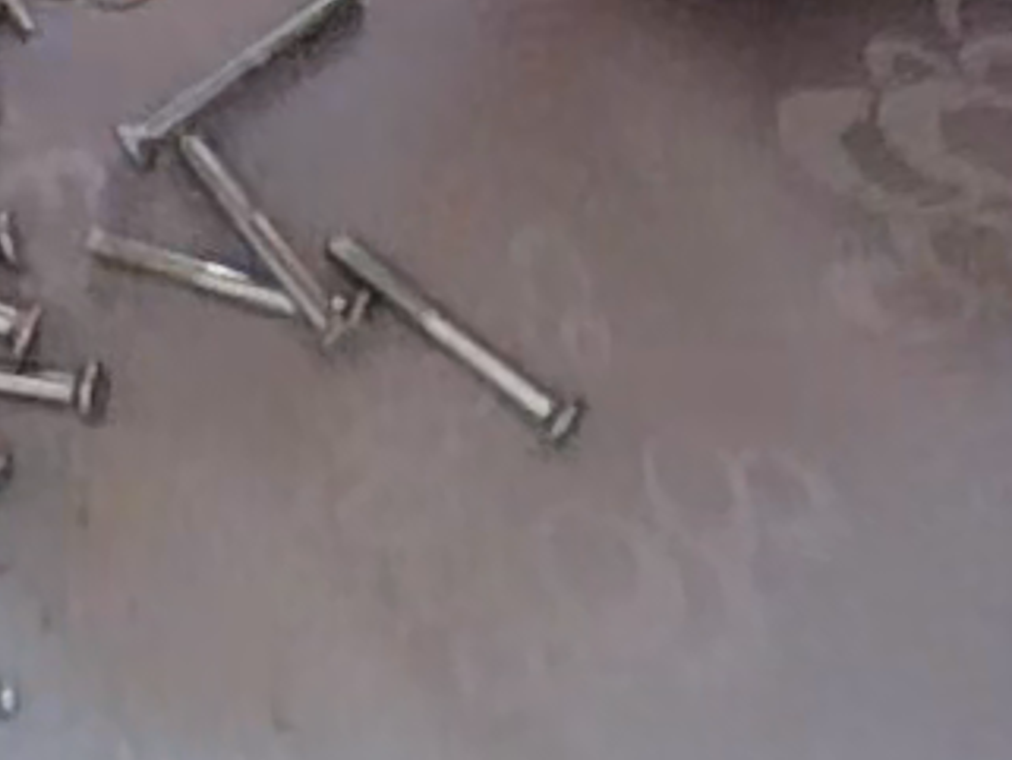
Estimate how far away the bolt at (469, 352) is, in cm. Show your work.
Edges: (324, 247), (576, 431)
True size ≈ 5.7 cm
Size in the image = √((576 - 324)² + (431 - 247)²) = 312 px
Focal length ≈ 1990 px
Distance = focal length × true size / size in the image = 1990 × 5.7 / 312 = 36.4 cm
